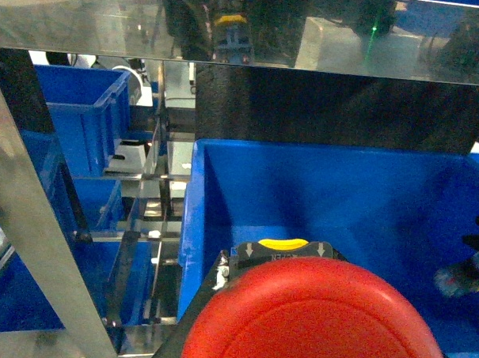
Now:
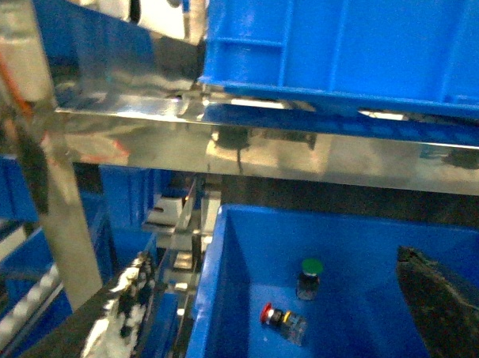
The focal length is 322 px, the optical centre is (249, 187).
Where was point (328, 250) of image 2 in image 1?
[314, 185]
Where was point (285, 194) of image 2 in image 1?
[268, 125]
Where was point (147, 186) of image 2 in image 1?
[105, 126]
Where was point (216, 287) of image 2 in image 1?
[203, 229]
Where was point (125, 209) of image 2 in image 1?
[82, 154]
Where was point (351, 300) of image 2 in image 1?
[337, 235]
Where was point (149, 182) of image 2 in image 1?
[106, 122]
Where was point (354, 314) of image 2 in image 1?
[340, 248]
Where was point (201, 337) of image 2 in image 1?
[195, 285]
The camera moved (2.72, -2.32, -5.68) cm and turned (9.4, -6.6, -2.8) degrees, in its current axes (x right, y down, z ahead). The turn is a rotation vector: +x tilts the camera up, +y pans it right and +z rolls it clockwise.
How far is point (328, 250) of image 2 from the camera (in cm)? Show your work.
Same point in image 1: (314, 185)
Lens distortion: small
Without the rotation = (314, 185) rotated by (-9.4, 6.6, 2.8) degrees = (354, 243)
Shift in x = 354 − 328 = 26 px
Pixels from centre = 354 − 249 = 105 px
Depth = (focal length × move right − pixels from centre × move ahead) / shift = (322 × 2.72 − 105 × (-5.68)) / 26 = (875.84 − (-596.4)) / 26 = 1472.24 / 26 = 56.6 cm
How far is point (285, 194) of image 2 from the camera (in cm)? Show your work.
Same point in image 1: (268, 125)
Lens distortion: small
Without the rotation = (268, 125) rotated by (-9.4, 6.6, 2.8) degrees = (307, 180)
Shift in x = 307 − 285 = 22 px
Pixels from centre = 307 − 249 = 58 px
Depth = (focal length × move right − pixels from centre × move ahead) / shift = (322 × 2.72 − 58 × (-5.68)) / 22 = (875.84 − (-329.44)) / 22 = 1205.28 / 22 = 54.8 cm
